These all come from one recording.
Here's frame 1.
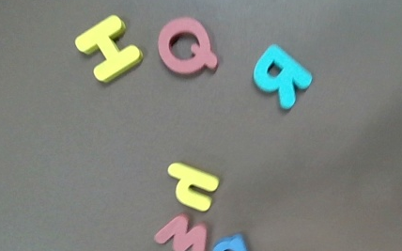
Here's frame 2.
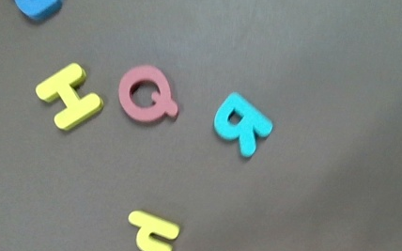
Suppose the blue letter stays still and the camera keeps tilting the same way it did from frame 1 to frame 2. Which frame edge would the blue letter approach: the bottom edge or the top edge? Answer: the bottom edge
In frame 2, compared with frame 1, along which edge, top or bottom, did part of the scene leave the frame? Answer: bottom
